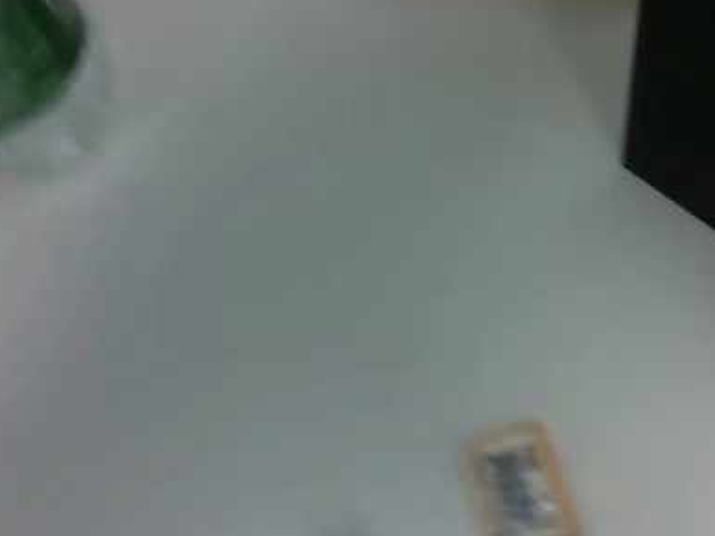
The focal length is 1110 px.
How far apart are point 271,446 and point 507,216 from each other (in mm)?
91

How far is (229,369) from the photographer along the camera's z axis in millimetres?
306

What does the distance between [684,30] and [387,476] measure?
131 millimetres

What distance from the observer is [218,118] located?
1.124 ft

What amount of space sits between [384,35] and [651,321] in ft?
0.40

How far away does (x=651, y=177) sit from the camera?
0.30 meters

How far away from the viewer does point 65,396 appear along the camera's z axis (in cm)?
31.0

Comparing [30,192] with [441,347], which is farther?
[30,192]

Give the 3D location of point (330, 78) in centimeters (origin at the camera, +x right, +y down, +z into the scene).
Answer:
(-0.8, -5.8, 34.3)

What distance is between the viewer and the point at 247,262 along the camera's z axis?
0.32m

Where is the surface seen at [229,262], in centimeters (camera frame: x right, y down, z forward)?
(-3.6, -0.1, 32.1)

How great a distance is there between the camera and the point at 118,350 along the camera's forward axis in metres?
0.31

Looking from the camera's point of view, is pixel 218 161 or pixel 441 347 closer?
pixel 441 347

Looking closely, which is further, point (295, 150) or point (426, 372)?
point (295, 150)

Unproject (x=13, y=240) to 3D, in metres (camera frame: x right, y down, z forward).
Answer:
(-0.099, -0.008, 0.335)

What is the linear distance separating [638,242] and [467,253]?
0.155ft

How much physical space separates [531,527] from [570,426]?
0.03 m

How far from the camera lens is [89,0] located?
0.37m

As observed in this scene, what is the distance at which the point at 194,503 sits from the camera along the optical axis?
0.955 feet

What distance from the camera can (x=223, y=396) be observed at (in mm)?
303
